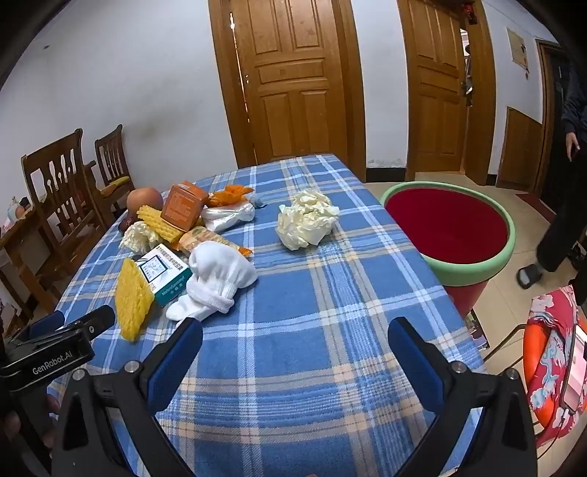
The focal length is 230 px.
Between point (290, 239) and the socks at pixel (217, 281), which is nearer the lens?
The socks at pixel (217, 281)

If you stretched a string from the crumpled tissue at pixel (304, 220) straight to the socks at pixel (217, 281), how long would it be in mm?
About 106 mm

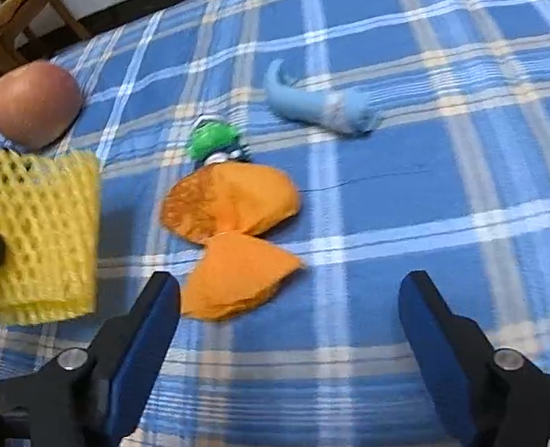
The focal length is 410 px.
Between point (111, 21) and the light blue tube at pixel (319, 108), which is nearer the lens?
The light blue tube at pixel (319, 108)

If you stretched a string from the orange wrapper at pixel (232, 230) straight to the table at pixel (487, 215), how long would it be in mm?
About 104 mm

